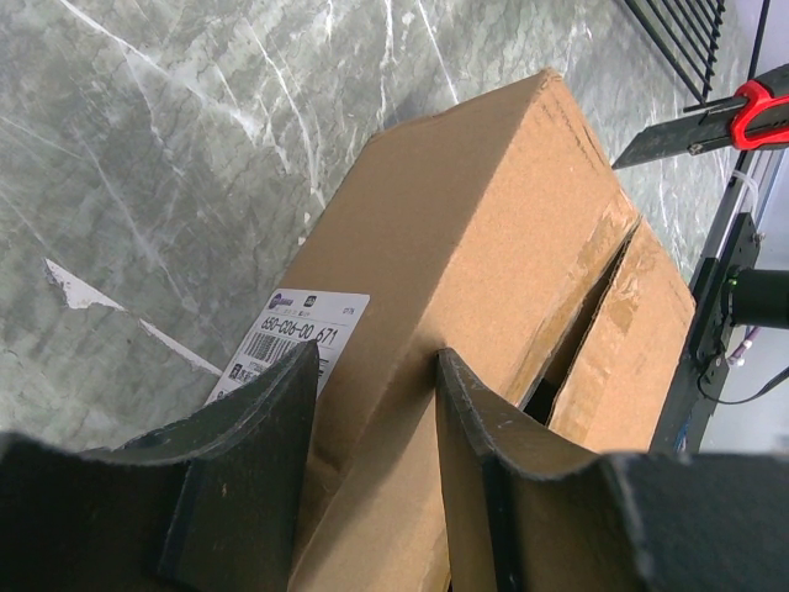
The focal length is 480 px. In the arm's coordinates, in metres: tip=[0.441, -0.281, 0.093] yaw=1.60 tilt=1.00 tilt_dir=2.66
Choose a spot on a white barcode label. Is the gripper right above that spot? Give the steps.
White barcode label: at (294, 317)
Going straight down, the gripper lands at: (373, 356)
Offset right in the picture ≈ -0.002 m
Offset up in the picture ≈ 0.008 m
Picture right, in the arm's axes = (cos(yaw), sin(yaw)) = (cos(1.60), sin(1.60)) = (-0.029, 1.000)
Picture up, in the arm's axes = (-sin(yaw), cos(yaw)) = (-1.000, -0.029)
Move = offset right × picture right + offset up × picture up = -0.002 × (-0.029, 1.000) + 0.008 × (-1.000, -0.029) = (-0.008, -0.002) m
Goal = tip + move = (0.441, -0.281) + (-0.008, -0.002) = (0.433, -0.283) m
Distance to move = √((-0.008)² + (-0.002)²) = 0.008 m
Lined up (within 0.02 m)? 0.008 < 0.02, so yes
